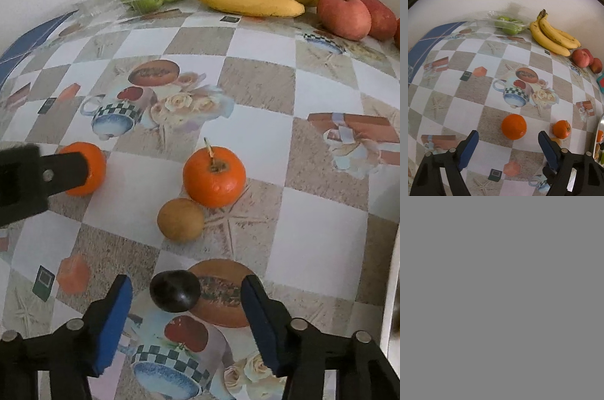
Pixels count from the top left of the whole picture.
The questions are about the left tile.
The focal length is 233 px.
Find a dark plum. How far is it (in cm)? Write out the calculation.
Position in the image: (174, 290)
Edge pixels: (150, 294), (200, 289)
Size in pixels = sqrt((200 - 150)^2 + (294 - 289)^2) = 50 px
Real size ≈ 2.7 cm
Distance from the camera = focal length * real size / size in pixels = 233 * 2.7 / 50 = 12.6 cm
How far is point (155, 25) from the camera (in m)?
0.21
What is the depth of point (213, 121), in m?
0.16
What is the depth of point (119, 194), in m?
0.16
